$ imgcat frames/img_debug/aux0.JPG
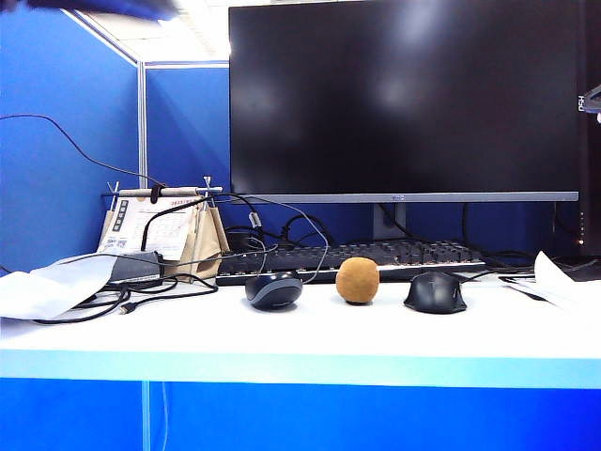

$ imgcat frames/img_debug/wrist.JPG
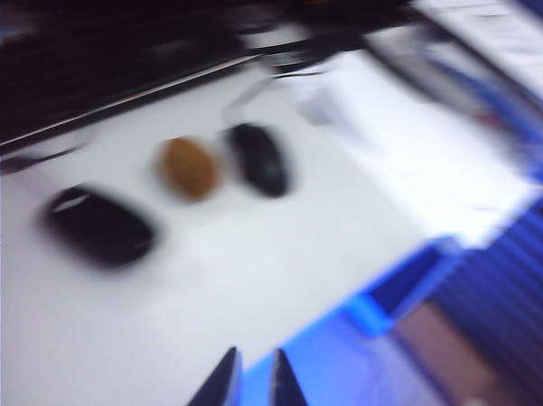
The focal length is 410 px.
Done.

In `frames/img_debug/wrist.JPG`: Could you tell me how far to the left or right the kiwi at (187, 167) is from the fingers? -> Left 10.3 cm
